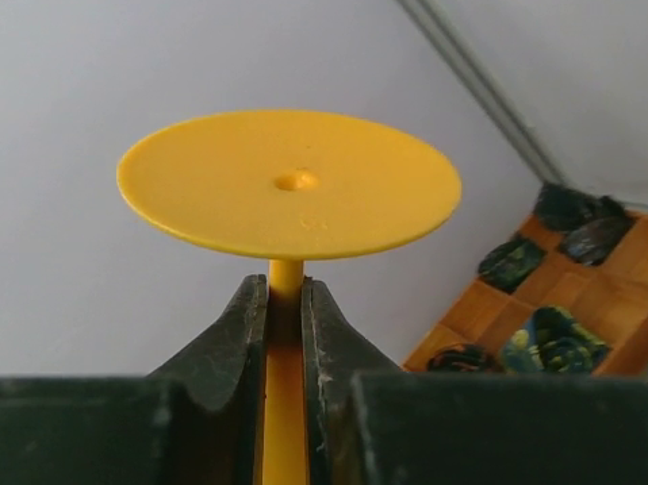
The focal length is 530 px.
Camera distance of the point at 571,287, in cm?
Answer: 69.9
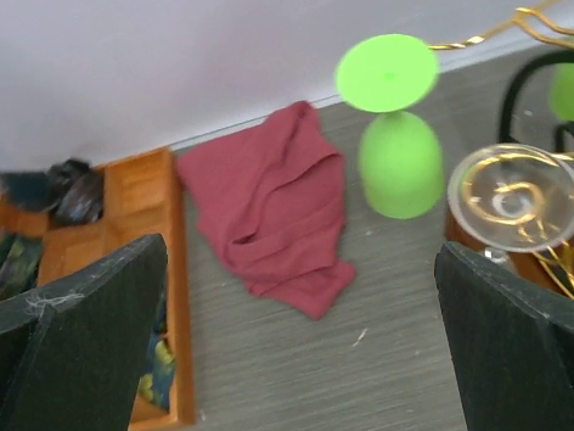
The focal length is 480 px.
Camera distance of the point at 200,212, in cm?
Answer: 62.6
